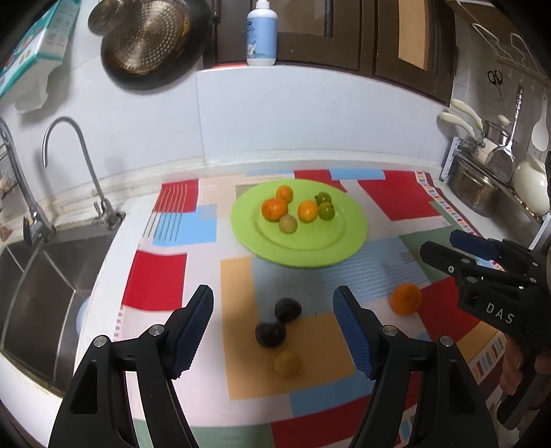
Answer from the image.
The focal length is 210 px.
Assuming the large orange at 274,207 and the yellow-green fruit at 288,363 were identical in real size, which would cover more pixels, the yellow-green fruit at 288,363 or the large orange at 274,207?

the yellow-green fruit

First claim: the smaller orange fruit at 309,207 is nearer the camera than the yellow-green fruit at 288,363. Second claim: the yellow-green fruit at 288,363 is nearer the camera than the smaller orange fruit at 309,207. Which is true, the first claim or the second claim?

the second claim

